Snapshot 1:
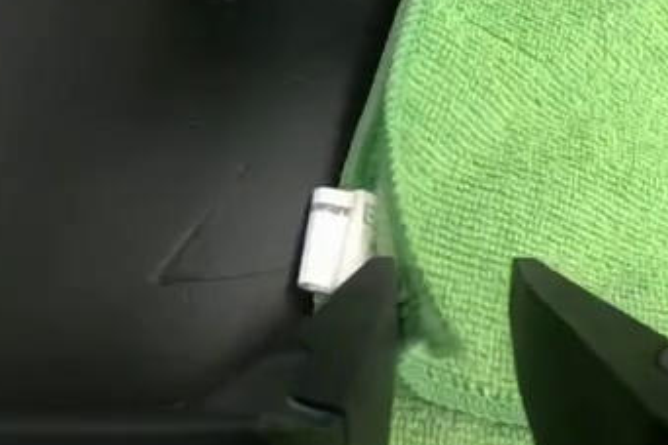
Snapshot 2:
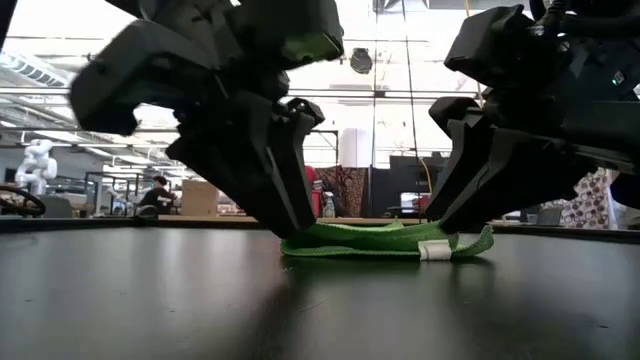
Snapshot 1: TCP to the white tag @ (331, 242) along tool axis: 1.7 centimeters
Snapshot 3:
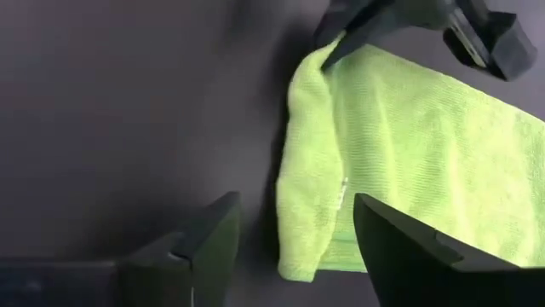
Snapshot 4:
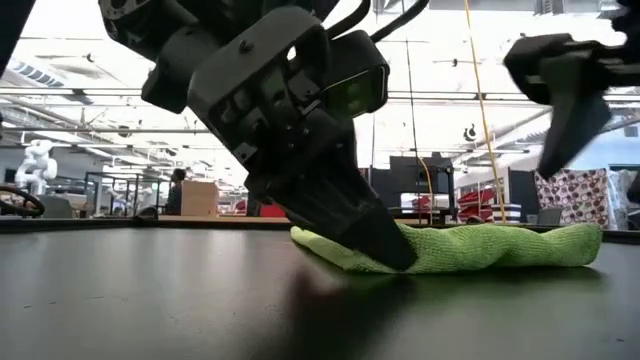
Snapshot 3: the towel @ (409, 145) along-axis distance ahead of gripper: 8.7 centimeters
